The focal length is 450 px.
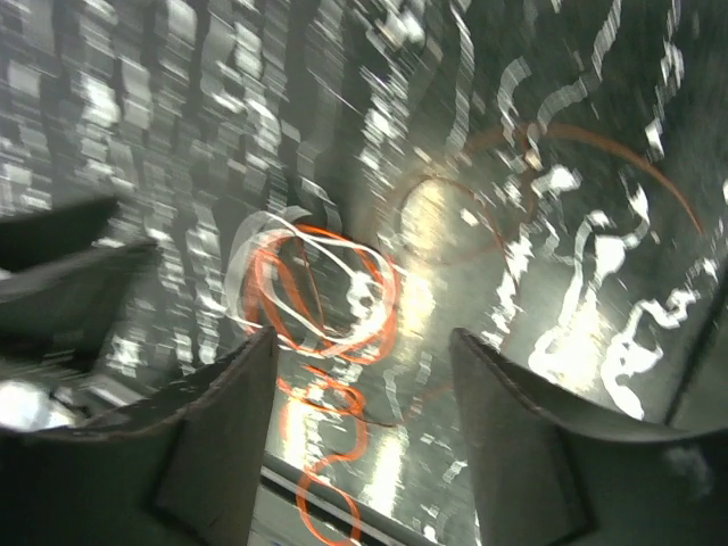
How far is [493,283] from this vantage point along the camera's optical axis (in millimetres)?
276

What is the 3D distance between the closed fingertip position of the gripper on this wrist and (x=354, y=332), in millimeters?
188

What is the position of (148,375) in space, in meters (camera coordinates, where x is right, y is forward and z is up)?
(-0.240, 0.482, -0.107)

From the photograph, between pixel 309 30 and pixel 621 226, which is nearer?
pixel 621 226

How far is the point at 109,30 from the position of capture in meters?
0.381

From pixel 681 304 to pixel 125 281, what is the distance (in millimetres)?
294

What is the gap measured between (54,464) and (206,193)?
355 millimetres

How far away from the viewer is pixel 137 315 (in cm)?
46.5

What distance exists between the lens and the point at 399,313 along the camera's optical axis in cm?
31.3

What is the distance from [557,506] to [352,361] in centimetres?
28.2

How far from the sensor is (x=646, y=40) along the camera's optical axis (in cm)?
21.2

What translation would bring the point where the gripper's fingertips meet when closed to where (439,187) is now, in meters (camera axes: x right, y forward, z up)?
(0.046, 0.128, 0.076)

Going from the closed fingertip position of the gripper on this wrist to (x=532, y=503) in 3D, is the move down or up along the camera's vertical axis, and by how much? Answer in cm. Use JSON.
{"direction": "down", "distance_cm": 1.9}

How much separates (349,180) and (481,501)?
0.772ft

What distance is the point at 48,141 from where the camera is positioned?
464mm

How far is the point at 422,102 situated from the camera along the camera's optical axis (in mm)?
270

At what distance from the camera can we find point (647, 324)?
24.1cm

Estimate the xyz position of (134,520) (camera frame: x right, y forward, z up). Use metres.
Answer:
(-0.033, 0.062, -0.034)

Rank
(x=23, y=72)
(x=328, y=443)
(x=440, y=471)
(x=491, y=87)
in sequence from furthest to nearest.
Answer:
(x=23, y=72), (x=328, y=443), (x=440, y=471), (x=491, y=87)

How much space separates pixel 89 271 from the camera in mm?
222

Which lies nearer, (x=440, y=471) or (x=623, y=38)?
(x=623, y=38)

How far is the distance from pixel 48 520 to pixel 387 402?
301 mm

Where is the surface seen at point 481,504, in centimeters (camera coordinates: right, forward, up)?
(2.8, 10.9, -5.6)

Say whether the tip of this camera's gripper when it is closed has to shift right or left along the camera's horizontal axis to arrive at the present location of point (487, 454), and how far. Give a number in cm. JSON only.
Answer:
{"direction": "right", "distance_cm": 3.0}

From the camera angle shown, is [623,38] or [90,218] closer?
[623,38]

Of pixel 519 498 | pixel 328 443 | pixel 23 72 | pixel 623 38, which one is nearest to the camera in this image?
pixel 519 498

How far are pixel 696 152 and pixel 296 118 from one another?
0.784 feet
